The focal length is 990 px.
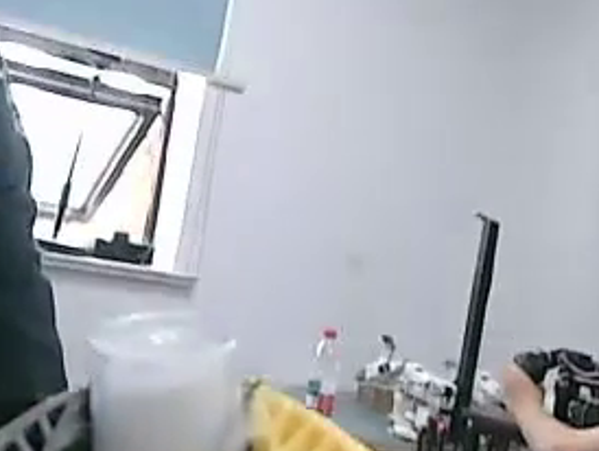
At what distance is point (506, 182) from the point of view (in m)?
3.074

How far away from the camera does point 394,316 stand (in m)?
2.851

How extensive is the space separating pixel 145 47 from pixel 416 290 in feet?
3.640

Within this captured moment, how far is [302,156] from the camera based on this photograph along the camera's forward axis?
2.641 meters

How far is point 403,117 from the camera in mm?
2833

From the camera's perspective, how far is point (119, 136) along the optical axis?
7.591ft

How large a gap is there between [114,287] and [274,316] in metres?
0.485

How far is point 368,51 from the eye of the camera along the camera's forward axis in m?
2.739

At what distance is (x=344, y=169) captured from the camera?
2725mm

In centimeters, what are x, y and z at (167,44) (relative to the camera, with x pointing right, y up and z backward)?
(-30.6, 42.0, -228.2)

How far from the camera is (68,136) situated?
7.339 ft

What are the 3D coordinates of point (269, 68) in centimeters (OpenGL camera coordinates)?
(-7.5, 40.2, -255.1)

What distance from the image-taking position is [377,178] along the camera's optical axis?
2.795m

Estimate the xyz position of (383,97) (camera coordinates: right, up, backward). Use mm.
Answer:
(231, 354, -2785)
